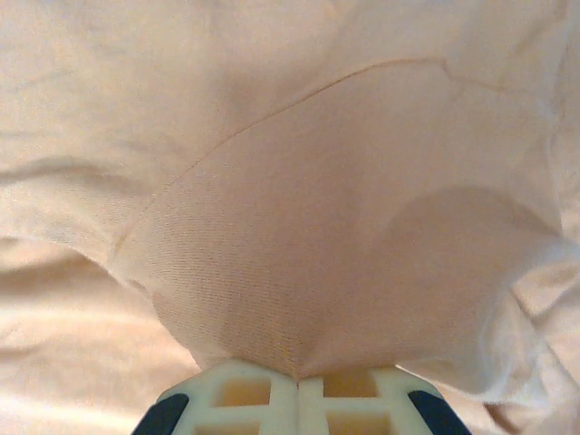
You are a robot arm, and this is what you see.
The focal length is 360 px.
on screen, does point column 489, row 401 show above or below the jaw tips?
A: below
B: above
A: below
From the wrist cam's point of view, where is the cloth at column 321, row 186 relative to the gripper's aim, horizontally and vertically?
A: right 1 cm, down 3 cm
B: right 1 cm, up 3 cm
B: right 1 cm, up 3 cm
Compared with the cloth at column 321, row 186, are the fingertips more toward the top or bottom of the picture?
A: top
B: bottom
B: bottom
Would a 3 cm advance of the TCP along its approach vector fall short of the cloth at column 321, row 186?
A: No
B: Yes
B: Yes
